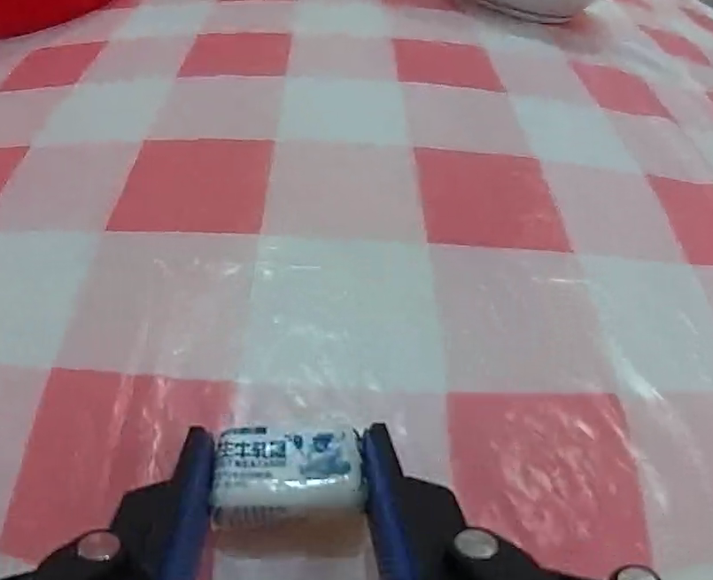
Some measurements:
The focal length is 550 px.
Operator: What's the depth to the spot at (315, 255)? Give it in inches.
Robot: 6.9
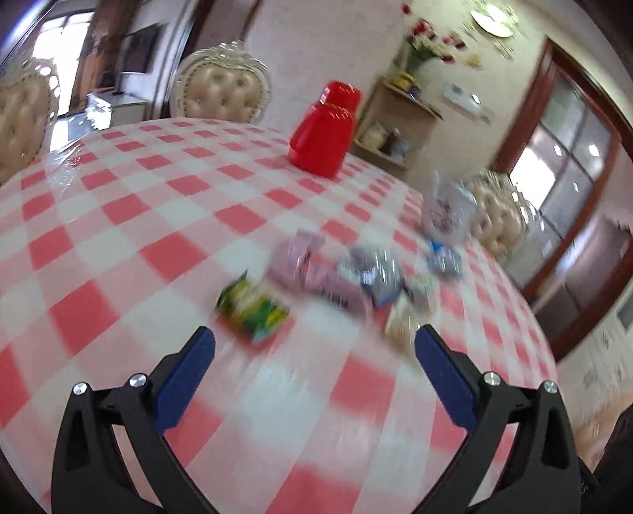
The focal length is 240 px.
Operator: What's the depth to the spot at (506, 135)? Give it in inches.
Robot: 37.3
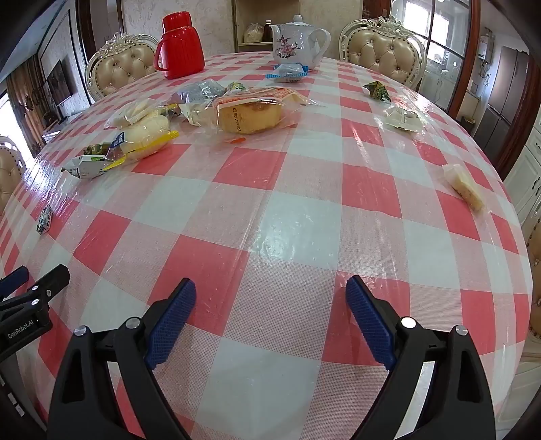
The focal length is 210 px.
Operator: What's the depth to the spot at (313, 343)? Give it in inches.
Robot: 3.9
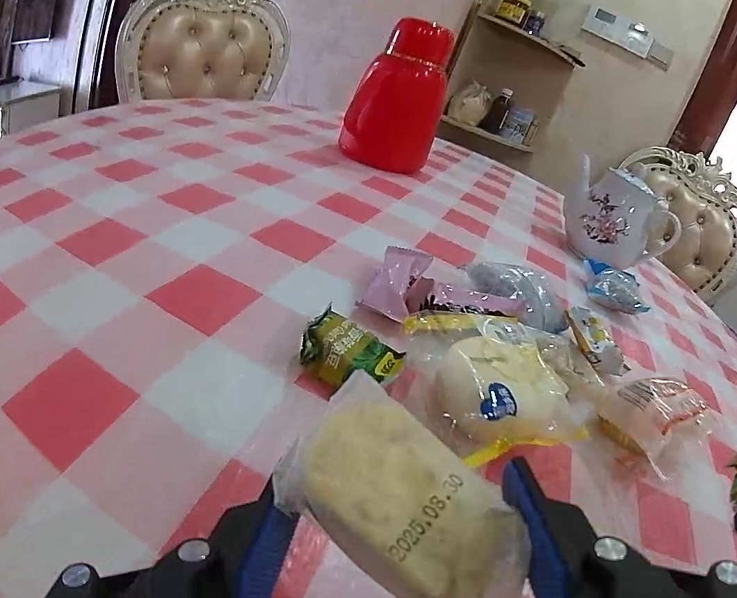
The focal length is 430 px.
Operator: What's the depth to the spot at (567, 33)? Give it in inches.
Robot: 46.5
